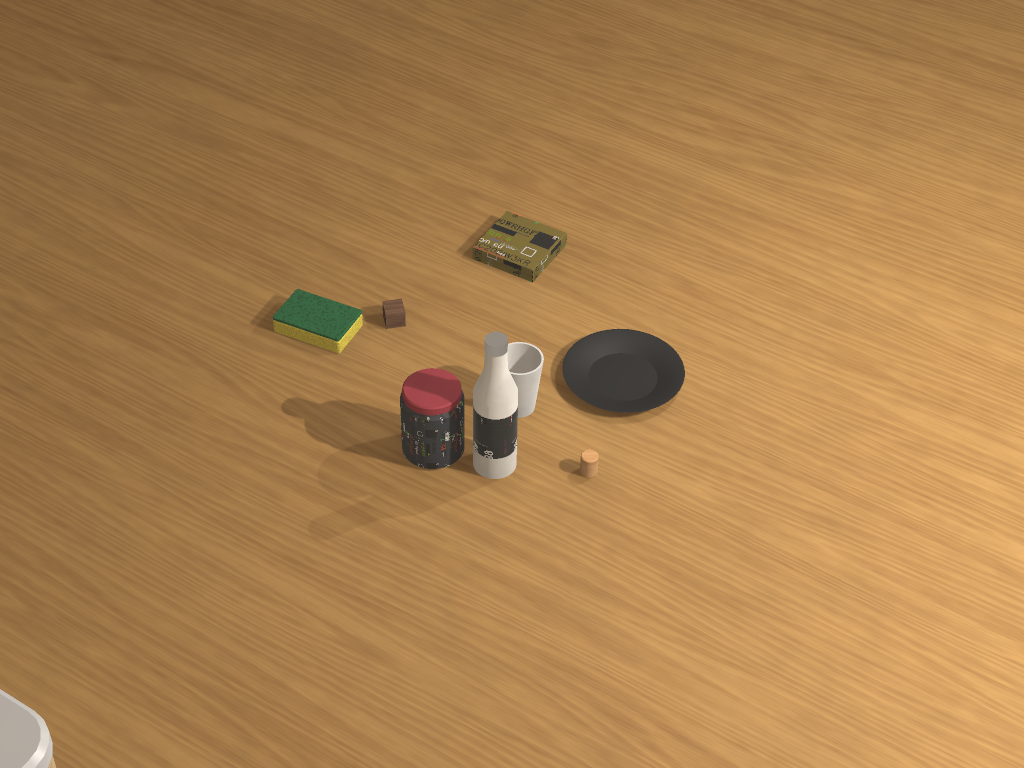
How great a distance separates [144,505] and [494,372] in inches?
20.03

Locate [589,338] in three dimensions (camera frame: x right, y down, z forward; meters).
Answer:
(0.115, -0.067, 2.508)

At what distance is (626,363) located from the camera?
2.49 metres

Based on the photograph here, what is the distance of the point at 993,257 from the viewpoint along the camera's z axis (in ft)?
8.81

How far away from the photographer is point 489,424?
7.384 feet

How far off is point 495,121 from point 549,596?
3.457 ft

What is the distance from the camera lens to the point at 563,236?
2668mm

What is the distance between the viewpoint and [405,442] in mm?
2319

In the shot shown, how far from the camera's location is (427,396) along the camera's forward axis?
226.7 centimetres

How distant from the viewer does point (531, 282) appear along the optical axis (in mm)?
2624

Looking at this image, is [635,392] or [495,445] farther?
[635,392]

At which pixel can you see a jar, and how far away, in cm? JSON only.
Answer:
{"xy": [432, 418], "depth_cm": 226.2}

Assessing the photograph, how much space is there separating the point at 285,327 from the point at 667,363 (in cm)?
56.6

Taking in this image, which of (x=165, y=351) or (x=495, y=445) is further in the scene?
(x=165, y=351)

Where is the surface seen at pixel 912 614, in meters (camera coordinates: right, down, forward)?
(0.510, 0.294, 2.162)

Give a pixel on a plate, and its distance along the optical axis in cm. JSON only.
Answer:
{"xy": [623, 370], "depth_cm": 247.8}

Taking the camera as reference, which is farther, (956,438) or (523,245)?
(523,245)

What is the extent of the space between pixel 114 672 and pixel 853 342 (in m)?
1.17

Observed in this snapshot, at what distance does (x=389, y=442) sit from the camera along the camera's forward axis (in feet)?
7.78
